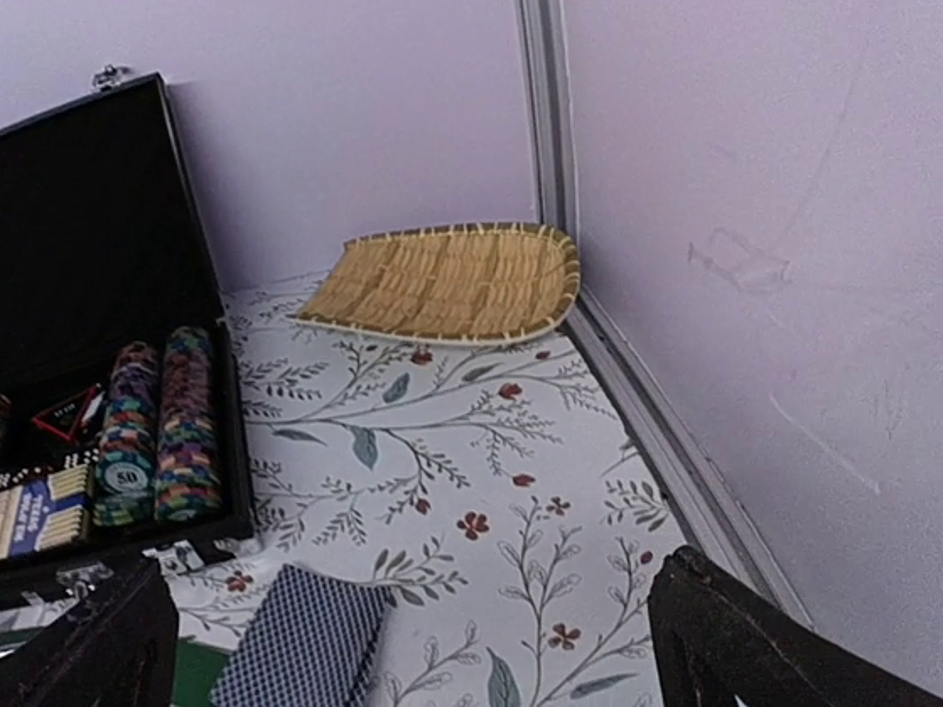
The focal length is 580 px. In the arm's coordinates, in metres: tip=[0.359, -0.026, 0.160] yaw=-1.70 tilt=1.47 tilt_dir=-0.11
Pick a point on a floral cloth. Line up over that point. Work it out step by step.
Floral cloth: at (476, 480)
Spot straight below the gripper: below the picture
Error right in the picture: about 0.012 m
Error up in the picture: about 0.158 m
Picture right, in the arm's axes = (cos(yaw), sin(yaw)) = (cos(-1.70), sin(-1.70)) = (-0.129, -0.992)
Picture up, in the arm's axes = (-sin(yaw), cos(yaw)) = (0.992, -0.129)
Move = error right * picture right + error up * picture up = 0.012 * (-0.129, -0.992) + 0.158 * (0.992, -0.129) = (0.155, -0.032) m
New position = tip + move = (0.359, -0.026) + (0.155, -0.032) = (0.514, -0.058) m
Length of the move = sqrt(0.155^2 + (-0.032)^2) = 0.158 m
Lined up to begin with (within 0.02 m)? 0.158 >= 0.02, so no
